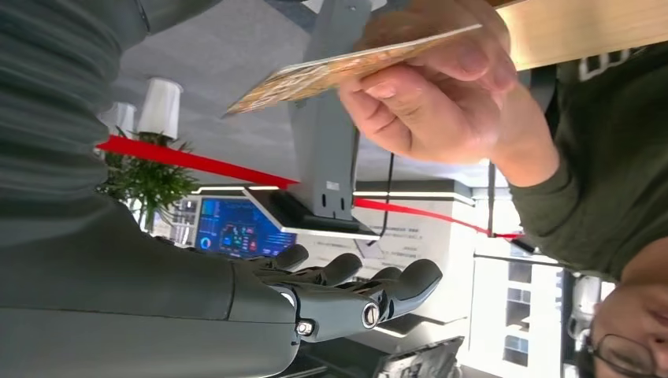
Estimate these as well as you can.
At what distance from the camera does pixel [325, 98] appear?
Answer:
Its depth is about 164.8 centimetres.
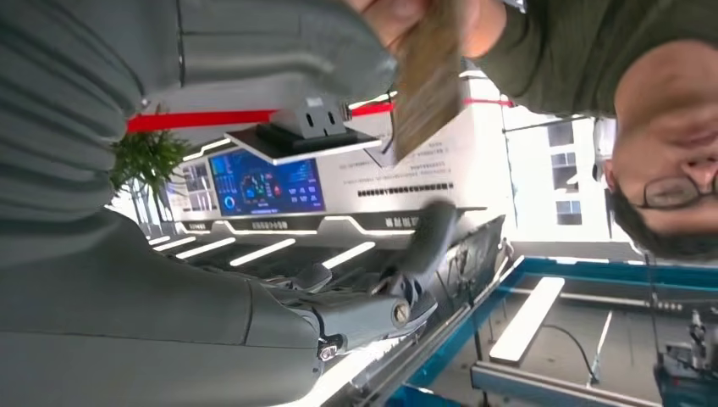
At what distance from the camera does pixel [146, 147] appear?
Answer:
Its depth is about 322.9 centimetres.
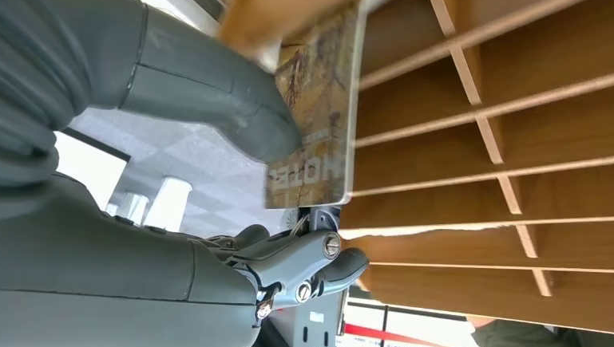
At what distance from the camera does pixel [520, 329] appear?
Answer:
Its depth is about 59.2 centimetres.
